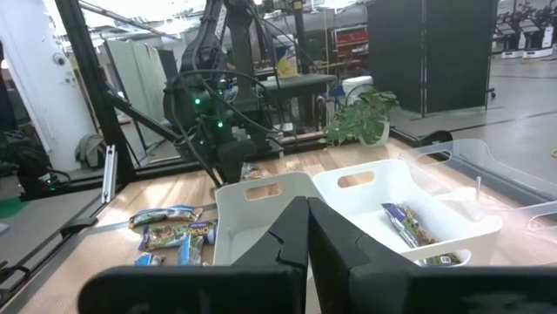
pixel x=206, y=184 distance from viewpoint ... 66 cm
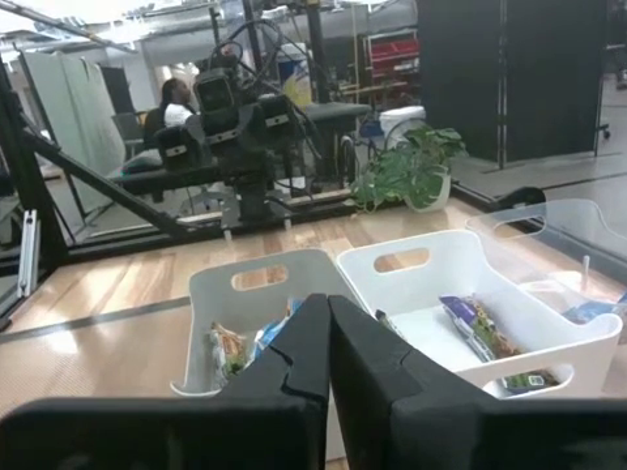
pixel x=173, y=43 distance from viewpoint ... 285 cm
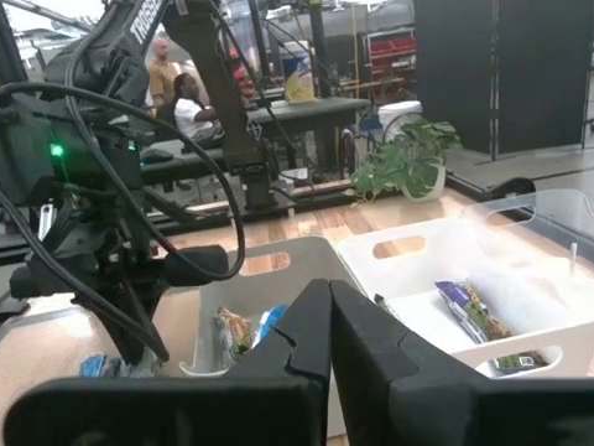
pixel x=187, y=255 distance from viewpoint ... 33 cm
